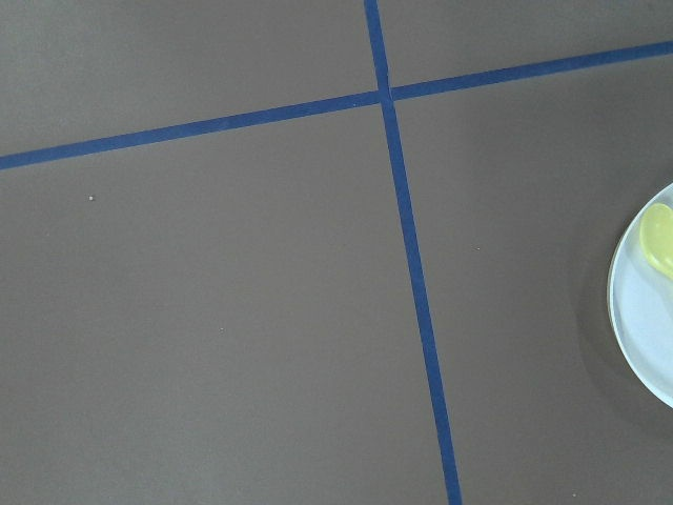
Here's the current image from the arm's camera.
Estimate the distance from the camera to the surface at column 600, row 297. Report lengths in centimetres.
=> 37.0 centimetres
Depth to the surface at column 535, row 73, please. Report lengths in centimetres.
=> 37.0 centimetres
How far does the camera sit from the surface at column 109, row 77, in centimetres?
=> 37.7 centimetres
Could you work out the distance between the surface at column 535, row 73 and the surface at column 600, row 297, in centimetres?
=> 17.7 centimetres
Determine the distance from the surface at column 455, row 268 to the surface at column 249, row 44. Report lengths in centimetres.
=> 23.3 centimetres
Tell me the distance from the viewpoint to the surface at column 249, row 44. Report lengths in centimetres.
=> 37.4 centimetres
